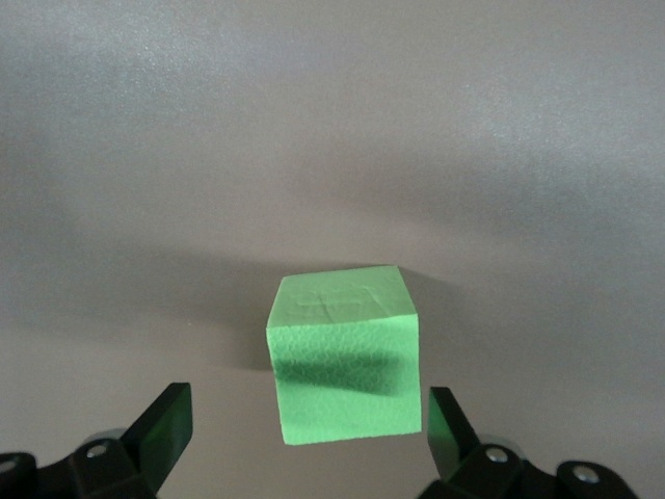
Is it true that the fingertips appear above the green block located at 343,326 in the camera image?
no
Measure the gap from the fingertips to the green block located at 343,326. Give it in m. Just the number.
0.04
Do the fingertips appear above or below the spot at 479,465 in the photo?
above
